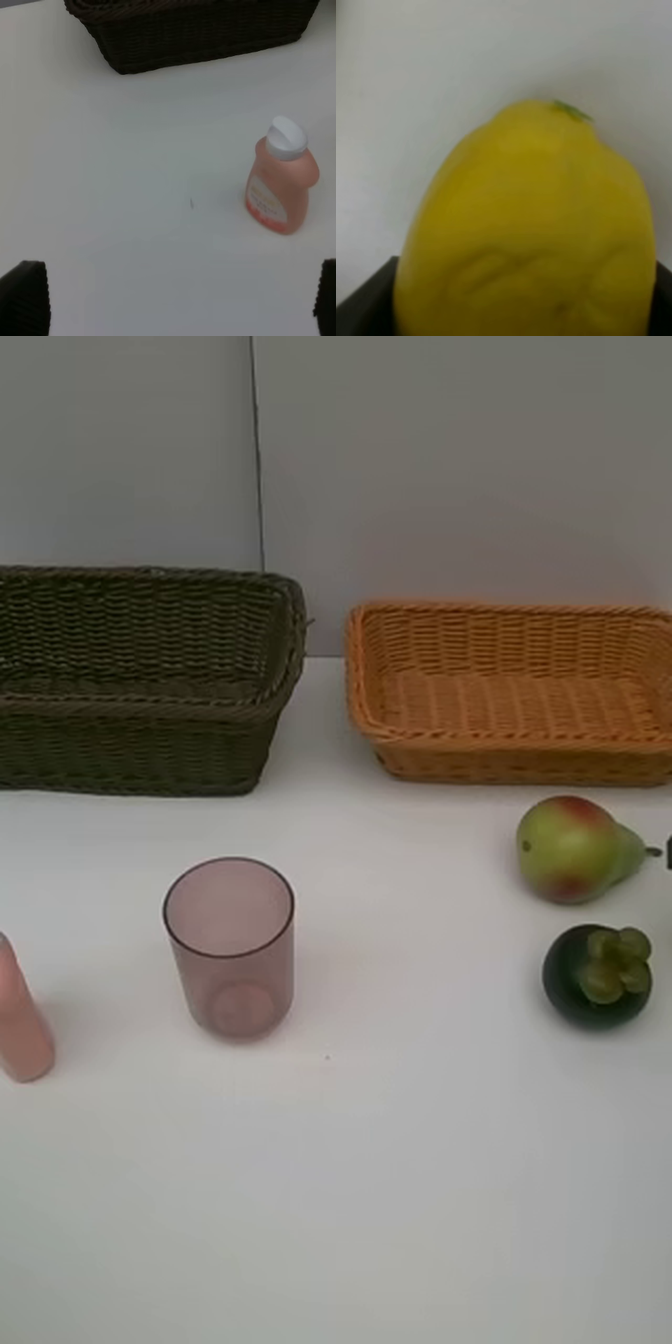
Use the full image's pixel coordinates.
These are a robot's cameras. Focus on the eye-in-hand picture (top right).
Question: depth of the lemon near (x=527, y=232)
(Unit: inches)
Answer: Maybe 3.4 inches.

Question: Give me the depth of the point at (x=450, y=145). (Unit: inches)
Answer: I'd estimate 5.3 inches.

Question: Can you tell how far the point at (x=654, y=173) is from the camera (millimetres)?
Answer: The camera is 128 millimetres from the point at (x=654, y=173).

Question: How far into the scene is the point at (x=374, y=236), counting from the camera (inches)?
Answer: 5.7 inches, roughly.

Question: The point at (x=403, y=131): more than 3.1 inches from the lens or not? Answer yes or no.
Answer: yes

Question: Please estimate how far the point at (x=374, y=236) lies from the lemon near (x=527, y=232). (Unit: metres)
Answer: About 0.079 metres, straight-line.

